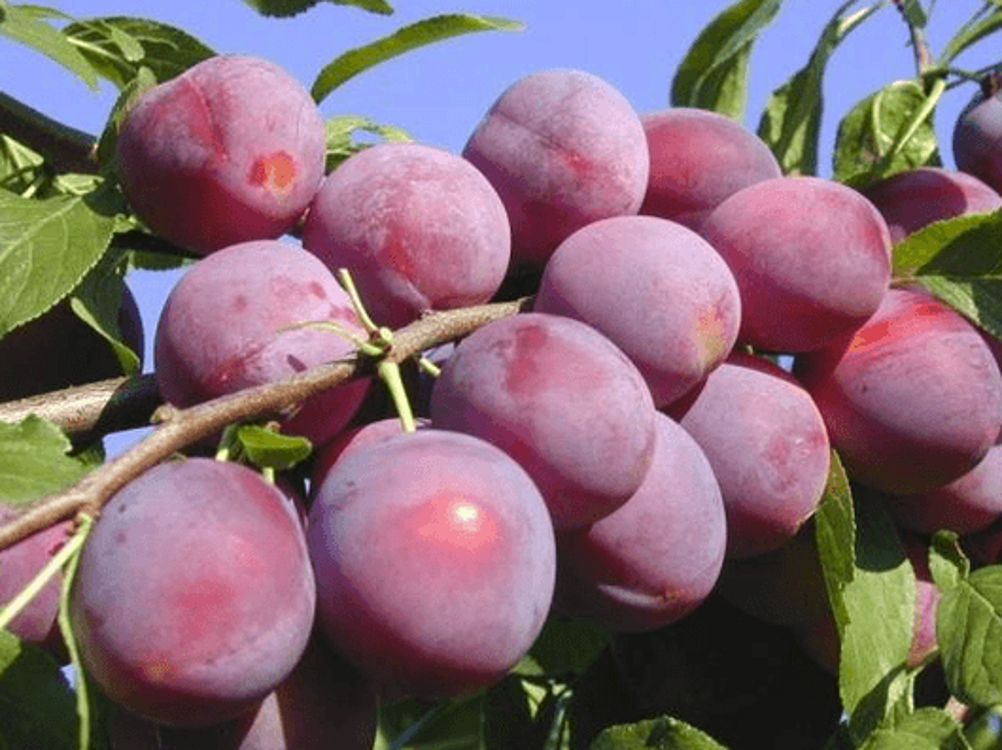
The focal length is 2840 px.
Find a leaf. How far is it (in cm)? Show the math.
Pixel: (874, 605)
Opposite edges: (853, 709), (881, 503)
Span in the image = √((881 - 853)² + (709 - 503)²) = 208 px
Actual span ≈ 4.5 cm
Depth = focal length · actual span / span in the image = 2840 · 4.5 / 208 = 61.4 cm
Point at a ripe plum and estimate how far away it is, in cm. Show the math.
Pixel: (193, 594)
Opposite edges: (163, 722), (225, 463)
Span in the image = √((225 - 163)² + (722 - 463)²) = 266 px
Actual span ≈ 4.5 cm
Depth = focal length · actual span / span in the image = 2840 · 4.5 / 266 = 48.0 cm
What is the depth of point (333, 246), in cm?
56.3
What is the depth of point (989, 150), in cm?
71.9
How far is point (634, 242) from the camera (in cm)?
56.4
